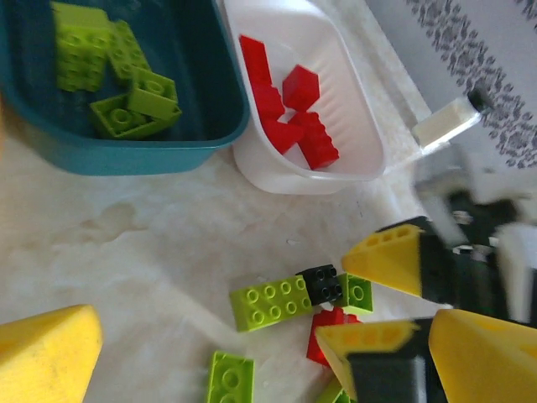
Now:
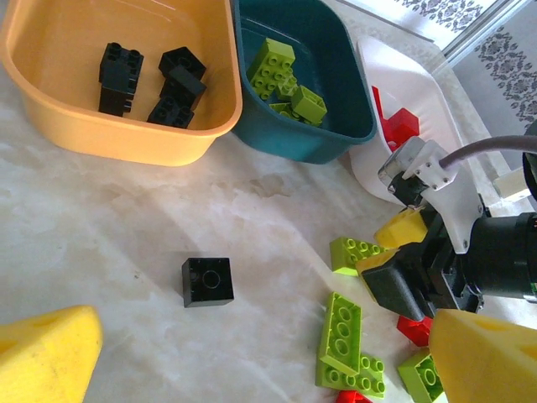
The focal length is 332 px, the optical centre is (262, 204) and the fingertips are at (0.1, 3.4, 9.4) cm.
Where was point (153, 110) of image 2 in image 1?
out of view
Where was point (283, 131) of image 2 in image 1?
[106, 153]
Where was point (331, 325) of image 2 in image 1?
[210, 401]
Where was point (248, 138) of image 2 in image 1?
[62, 164]
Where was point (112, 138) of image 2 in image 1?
out of view
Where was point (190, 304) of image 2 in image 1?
out of view
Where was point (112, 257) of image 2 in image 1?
out of view
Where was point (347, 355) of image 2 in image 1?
out of view
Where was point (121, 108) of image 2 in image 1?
out of view
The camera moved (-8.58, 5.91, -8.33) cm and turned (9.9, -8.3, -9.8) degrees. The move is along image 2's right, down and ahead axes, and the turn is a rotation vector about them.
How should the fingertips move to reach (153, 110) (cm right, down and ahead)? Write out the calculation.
In image 1: out of view, so can't triangulate
Estimated depth ~ 28.0 cm
Right of the camera = (x - centre x) * depth / focal length = (153 - 262) * 28.0 / 332 = -9.2 cm
Down from the camera = (y - centre y) * depth / focal length = (110 - 204) * 28.0 / 332 = -7.9 cm
From the fingertips = (right, down, depth) - fingertips = (-9.2, -7.9, 28.0) - (0.1, 3.4, 9.4) = (-9.3, -11.3, 18.6) cm
Between the fingers? no
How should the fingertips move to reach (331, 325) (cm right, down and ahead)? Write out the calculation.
In image 1: (210, 401)
Lens distortion: small
Without the rotation = (210, 401) rotated by (-9.9, 8.3, 9.8) degrees = (214, 473)
Shift in y = 473 - 325 = 148 px
Pixels from centre = 473 - 204 = 269 px
Depth = (focal length * move down - pixels from centre * move ahead) / shift = (332 * 5.91 - 269 * (-8.33)) / 148 = (1962.12 - (-2240.77)) / 148 = 4202.89 / 148 = 28.4 cm
Right of the camera = (x - centre x) * depth / focal length = (331 - 262) * 28.4 / 332 = 5.9 cm
Down from the camera = (y - centre y) * depth / focal length = (325 - 204) * 28.4 / 332 = 10.4 cm
From the fingertips = (right, down, depth) - fingertips = (5.9, 10.4, 28.4) - (0.1, 3.4, 9.4) = (5.8, 7.0, 19.0) cm
Between the fingers? no
